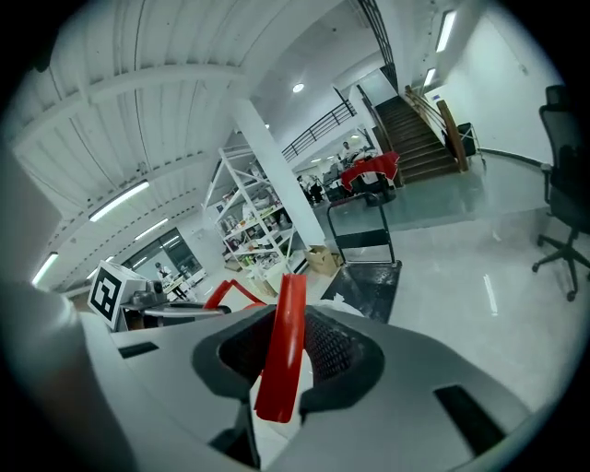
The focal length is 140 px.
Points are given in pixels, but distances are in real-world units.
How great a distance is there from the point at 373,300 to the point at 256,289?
190.1cm

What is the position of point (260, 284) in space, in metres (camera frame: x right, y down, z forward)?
(-0.422, 0.642, 1.875)

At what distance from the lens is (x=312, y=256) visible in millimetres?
1764

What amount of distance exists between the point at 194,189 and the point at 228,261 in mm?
3032

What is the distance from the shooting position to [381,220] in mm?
1670

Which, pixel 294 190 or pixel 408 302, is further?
pixel 294 190

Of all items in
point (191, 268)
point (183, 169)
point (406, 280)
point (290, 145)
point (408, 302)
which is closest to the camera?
point (408, 302)

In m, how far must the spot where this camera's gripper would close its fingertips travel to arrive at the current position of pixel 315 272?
1.898

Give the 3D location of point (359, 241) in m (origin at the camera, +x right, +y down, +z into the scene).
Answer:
(0.605, 0.029, 1.153)

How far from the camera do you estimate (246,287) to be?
2630 mm

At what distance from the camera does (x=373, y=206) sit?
2208mm

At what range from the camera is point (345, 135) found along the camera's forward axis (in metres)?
5.609

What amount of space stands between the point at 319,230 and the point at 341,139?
22.202 ft

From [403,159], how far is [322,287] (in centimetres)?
335.4

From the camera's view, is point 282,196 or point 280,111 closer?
point 282,196

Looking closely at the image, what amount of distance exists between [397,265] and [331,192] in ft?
9.842

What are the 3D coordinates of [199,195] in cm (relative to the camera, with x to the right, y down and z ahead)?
(-324.7, -153.4, 434.0)

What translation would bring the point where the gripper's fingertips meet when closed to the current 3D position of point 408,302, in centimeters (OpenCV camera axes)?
(92.0, 44.2, 71.7)

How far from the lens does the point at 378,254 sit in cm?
142.9

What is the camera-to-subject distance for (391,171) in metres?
1.636

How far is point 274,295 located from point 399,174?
10.691 feet

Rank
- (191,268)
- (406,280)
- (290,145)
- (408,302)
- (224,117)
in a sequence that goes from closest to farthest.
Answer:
(408,302) < (406,280) < (224,117) < (191,268) < (290,145)

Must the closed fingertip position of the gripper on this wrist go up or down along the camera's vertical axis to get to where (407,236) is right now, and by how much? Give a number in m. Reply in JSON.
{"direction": "up", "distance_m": 0.076}

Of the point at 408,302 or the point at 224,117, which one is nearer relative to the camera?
the point at 408,302

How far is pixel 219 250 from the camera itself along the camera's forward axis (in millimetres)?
5747

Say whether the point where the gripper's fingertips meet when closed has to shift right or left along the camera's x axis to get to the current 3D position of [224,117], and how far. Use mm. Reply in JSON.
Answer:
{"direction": "left", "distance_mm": 1018}

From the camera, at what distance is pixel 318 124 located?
570.7 cm
